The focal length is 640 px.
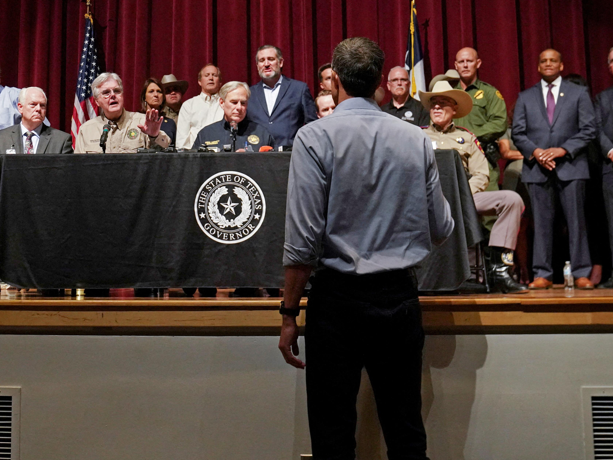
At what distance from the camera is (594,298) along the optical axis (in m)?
2.46

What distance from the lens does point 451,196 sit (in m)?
2.91

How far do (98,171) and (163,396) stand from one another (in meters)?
1.11

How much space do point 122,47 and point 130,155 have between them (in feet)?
11.7

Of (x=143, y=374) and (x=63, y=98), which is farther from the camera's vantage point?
(x=63, y=98)

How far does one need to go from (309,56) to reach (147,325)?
394 cm

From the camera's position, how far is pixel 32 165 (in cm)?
304

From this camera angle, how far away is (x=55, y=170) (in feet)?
9.91

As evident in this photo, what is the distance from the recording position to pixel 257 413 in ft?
8.19

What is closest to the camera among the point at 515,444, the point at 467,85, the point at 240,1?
the point at 515,444

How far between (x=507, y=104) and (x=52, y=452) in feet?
15.0

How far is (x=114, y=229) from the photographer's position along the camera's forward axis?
296cm

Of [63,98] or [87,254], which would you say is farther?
[63,98]

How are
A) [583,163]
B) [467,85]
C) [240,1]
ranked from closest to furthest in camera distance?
[583,163]
[467,85]
[240,1]

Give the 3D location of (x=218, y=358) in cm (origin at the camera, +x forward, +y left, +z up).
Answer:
(256, 35, -51)

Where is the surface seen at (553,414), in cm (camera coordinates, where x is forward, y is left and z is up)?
(243, -95, -71)

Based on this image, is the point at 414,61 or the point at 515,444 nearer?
the point at 515,444

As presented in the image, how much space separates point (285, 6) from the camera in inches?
233

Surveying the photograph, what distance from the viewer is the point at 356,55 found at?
1792 millimetres

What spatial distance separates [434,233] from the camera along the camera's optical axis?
1.95 m

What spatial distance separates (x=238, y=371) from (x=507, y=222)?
76.4 inches

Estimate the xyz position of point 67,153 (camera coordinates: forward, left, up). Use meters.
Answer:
(3.67, 1.35, 0.43)

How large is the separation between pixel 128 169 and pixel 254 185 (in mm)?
597
